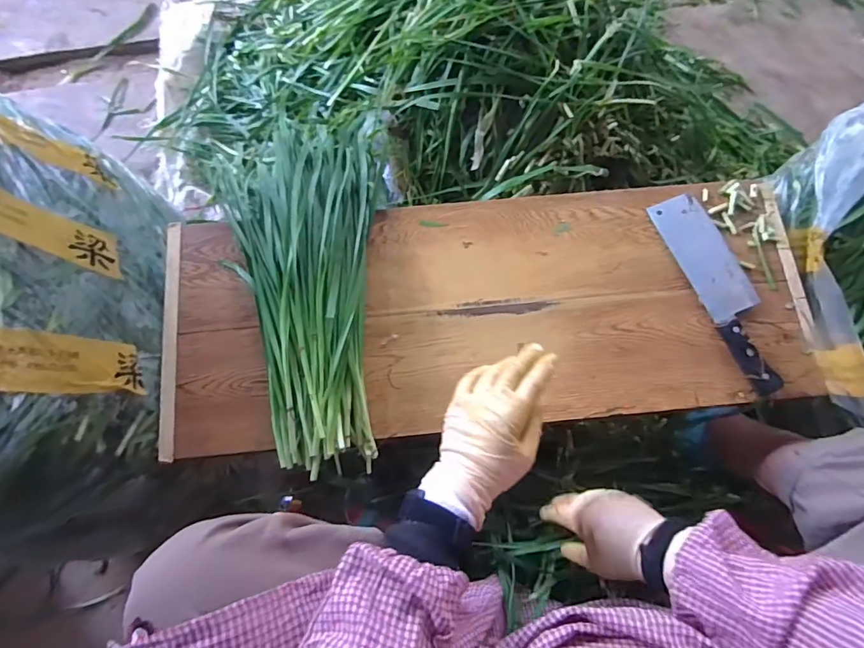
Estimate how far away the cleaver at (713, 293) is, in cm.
60.3
